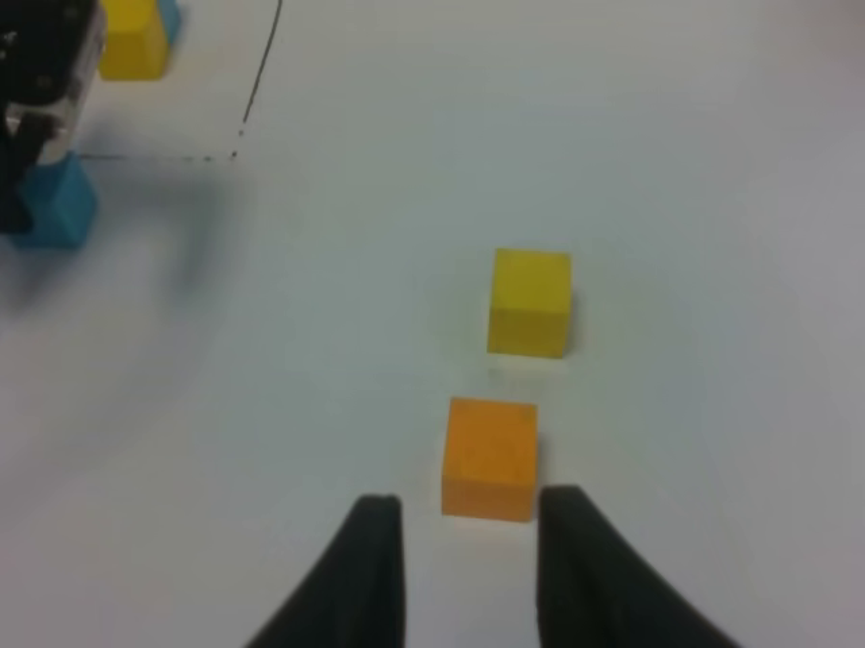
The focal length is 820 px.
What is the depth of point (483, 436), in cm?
36.8
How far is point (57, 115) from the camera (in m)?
0.360
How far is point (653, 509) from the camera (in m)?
0.386
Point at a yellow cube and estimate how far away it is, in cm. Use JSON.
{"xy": [529, 301], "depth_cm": 41.3}
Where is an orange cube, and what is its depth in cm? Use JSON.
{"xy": [488, 456], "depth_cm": 36.3}
